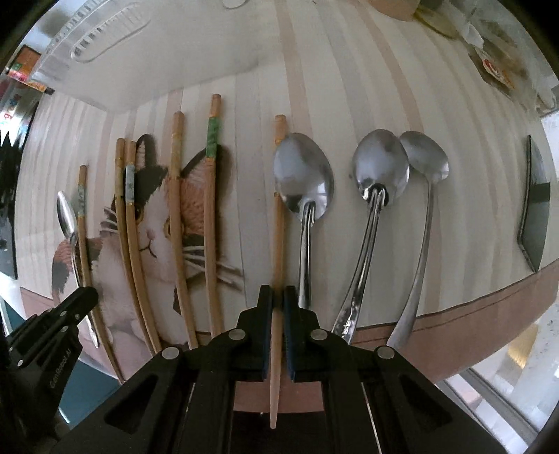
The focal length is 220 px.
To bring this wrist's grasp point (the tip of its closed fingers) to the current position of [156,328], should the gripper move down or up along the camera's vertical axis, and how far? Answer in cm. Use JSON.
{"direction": "down", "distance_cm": 3.0}

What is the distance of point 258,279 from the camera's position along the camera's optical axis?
0.413ft

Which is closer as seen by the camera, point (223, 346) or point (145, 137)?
point (223, 346)

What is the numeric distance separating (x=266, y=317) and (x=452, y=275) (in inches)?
5.30

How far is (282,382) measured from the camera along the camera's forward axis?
12.6 centimetres

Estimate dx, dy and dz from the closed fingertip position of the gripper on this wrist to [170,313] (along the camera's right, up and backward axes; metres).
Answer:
(-0.075, -0.015, 0.000)

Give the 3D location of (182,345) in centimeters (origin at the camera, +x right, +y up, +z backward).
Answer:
(-6.8, -7.6, -13.0)

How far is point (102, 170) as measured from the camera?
0.133 metres

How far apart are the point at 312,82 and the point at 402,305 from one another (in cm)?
16.2

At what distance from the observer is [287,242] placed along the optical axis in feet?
0.409

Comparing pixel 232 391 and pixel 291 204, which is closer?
pixel 232 391

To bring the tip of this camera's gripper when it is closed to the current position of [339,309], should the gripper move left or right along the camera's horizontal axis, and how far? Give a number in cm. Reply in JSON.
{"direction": "right", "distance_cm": 3.6}

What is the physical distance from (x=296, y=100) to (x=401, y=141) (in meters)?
0.073

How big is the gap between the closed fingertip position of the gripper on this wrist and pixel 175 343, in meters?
0.085

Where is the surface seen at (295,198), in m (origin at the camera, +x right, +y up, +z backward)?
(0.009, 0.021, -0.114)

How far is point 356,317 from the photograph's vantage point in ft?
0.370

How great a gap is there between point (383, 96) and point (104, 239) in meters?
0.239

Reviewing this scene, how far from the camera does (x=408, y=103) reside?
116mm

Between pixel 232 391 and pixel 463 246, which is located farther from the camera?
pixel 463 246

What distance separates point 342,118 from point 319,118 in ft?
0.050

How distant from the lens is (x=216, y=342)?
7.0 centimetres

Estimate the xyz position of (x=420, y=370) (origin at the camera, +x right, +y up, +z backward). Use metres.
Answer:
(0.113, -0.105, -0.120)

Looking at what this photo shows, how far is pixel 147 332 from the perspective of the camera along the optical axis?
13.1 cm

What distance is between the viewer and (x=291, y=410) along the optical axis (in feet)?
0.413

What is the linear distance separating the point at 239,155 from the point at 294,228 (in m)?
0.056
